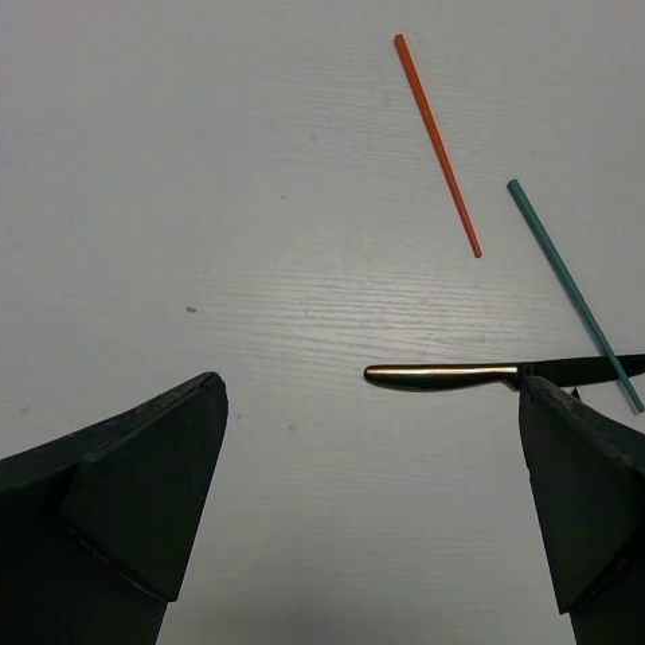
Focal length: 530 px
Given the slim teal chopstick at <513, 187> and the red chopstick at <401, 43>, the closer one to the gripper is the slim teal chopstick.
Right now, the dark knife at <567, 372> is 25 centimeters from the gripper tips.
